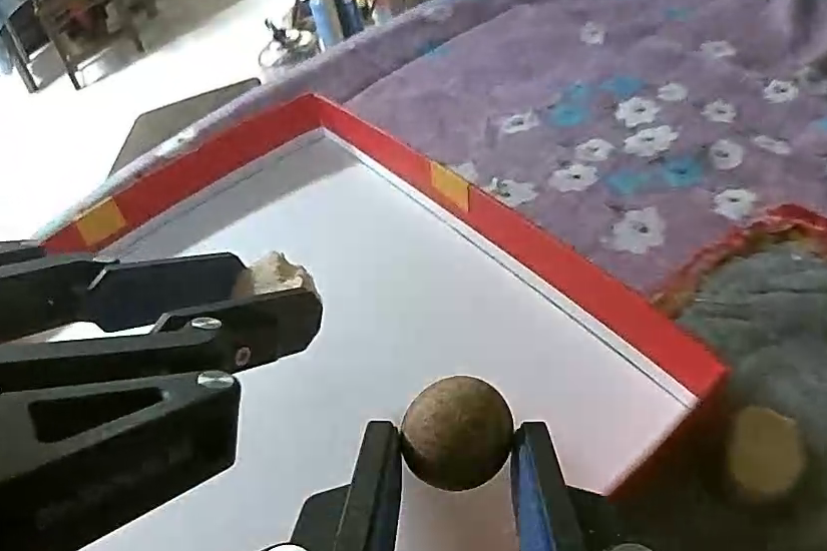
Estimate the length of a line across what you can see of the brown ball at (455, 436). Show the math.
Real size ≈ 2.4 cm
Edges: (431, 486), (483, 381)
Size in pixels = √((483 − 431)² + (486 − 381)²) = 117 px
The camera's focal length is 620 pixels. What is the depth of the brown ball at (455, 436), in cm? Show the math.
Depth = focal length × real size / size in pixels = 620 × 2.4 / 117 = 12.7 cm
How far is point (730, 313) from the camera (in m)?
0.204
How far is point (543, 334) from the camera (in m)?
0.214
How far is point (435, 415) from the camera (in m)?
0.122
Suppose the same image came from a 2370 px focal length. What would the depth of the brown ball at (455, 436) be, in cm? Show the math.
Depth = focal length × real size / size in pixels = 2370 × 2.4 / 117 = 48.6 cm
